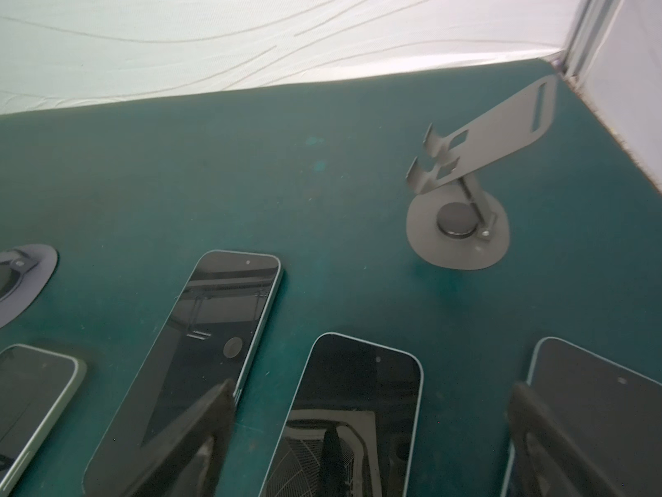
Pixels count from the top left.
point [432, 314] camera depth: 191mm
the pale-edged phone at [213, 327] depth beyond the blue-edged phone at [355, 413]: 51mm
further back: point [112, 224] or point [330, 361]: point [112, 224]
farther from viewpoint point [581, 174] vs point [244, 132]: point [244, 132]
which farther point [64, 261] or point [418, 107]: point [418, 107]
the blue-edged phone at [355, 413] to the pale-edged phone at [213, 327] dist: 116mm
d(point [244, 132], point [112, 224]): 168mm
